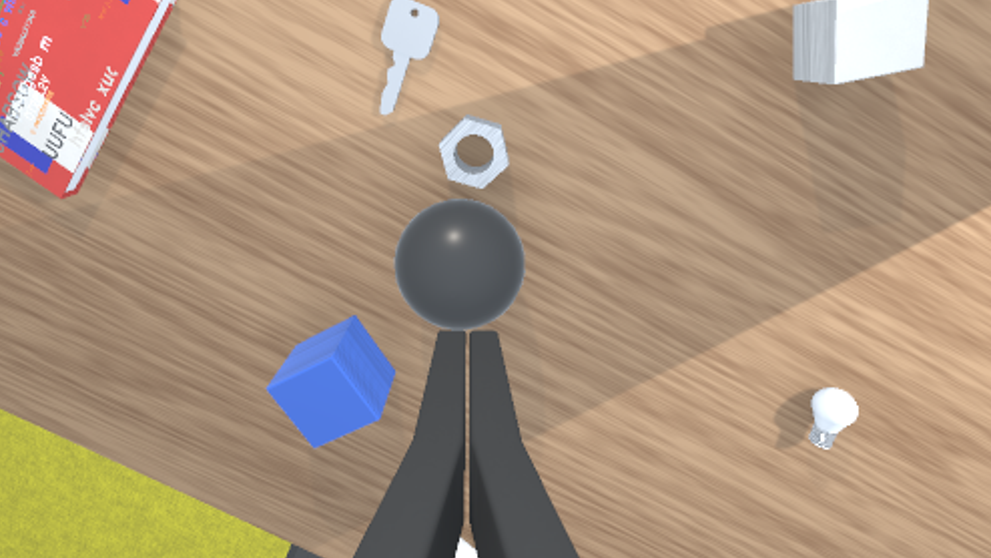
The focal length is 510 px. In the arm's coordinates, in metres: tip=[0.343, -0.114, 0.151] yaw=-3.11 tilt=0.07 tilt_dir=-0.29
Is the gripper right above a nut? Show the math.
Nut: at (474, 171)
Going straight down, the gripper lands at: (491, 169)
Gap right in the picture ~ -0.009 m
Gap up in the picture ~ -0.003 m
Picture right, in the arm's axes = (cos(yaw), sin(yaw)) = (cos(-3.11), sin(-3.11)) = (-1.000, -0.032)
Picture up, in the arm's axes = (-sin(yaw), cos(yaw)) = (0.032, -1.000)
Move = gap right * picture right + gap up * picture up = -0.009 * (-1.000, -0.032) + (-0.003) * (0.032, -1.000) = (0.009, 0.003) m
Goal = tip + move = (0.343, -0.114) + (0.009, 0.003) = (0.352, -0.111) m
Length of the move = sqrt(0.009**2 + 0.003**2) = 0.009 m
Lined up (within 0.02 m)? 0.009 < 0.02, so yes
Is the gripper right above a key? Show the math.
Key: at (406, 43)
Going straight down, the gripper lands at: (491, 169)
Gap right in the picture ~ -0.045 m
Gap up in the picture ~ 0.060 m
Picture right, in the arm's axes = (cos(yaw), sin(yaw)) = (cos(-3.11), sin(-3.11)) = (-1.000, -0.032)
Picture up, in the arm's axes = (-sin(yaw), cos(yaw)) = (0.032, -1.000)
Move = gap right * picture right + gap up * picture up = -0.045 * (-1.000, -0.032) + 0.060 * (0.032, -1.000) = (0.047, -0.059) m
Goal = tip + move = (0.343, -0.114) + (0.047, -0.059) = (0.390, -0.173) m
Length of the move = sqrt(0.047**2 + (-0.059)**2) = 0.075 m
Lined up (within 0.02 m)? 0.075 >= 0.02, so no
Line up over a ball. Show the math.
Ball: at (460, 263)
Going straight down, the gripper lands at: (491, 169)
Gap right in the picture ~ -0.012 m
Gap up in the picture ~ -0.033 m
Picture right, in the arm's axes = (cos(yaw), sin(yaw)) = (cos(-3.11), sin(-3.11)) = (-1.000, -0.032)
Picture up, in the arm's axes = (-sin(yaw), cos(yaw)) = (0.032, -1.000)
Move = gap right * picture right + gap up * picture up = -0.012 * (-1.000, -0.032) + (-0.033) * (0.032, -1.000) = (0.011, 0.033) m
Goal = tip + move = (0.343, -0.114) + (0.011, 0.033) = (0.354, -0.081) m
Length of the move = sqrt(0.011**2 + 0.033**2) = 0.035 m
Already lined up (within 0.02 m)? 0.035 >= 0.02, so no
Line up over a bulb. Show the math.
Bulb: at (831, 414)
Going straight down, the gripper lands at: (491, 169)
Gap right in the picture ~ 0.195 m
Gap up in the picture ~ -0.136 m
Picture right, in the arm's axes = (cos(yaw), sin(yaw)) = (cos(-3.11), sin(-3.11)) = (-1.000, -0.032)
Picture up, in the arm's axes = (-sin(yaw), cos(yaw)) = (0.032, -1.000)
Move = gap right * picture right + gap up * picture up = 0.195 * (-1.000, -0.032) + (-0.136) * (0.032, -1.000) = (-0.199, 0.130) m
Goal = tip + move = (0.343, -0.114) + (-0.199, 0.130) = (0.144, 0.016) m
Length of the move = sqrt((-0.199)**2 + 0.130**2) = 0.238 m
Already lined up (within 0.02 m)? 0.238 >= 0.02, so no
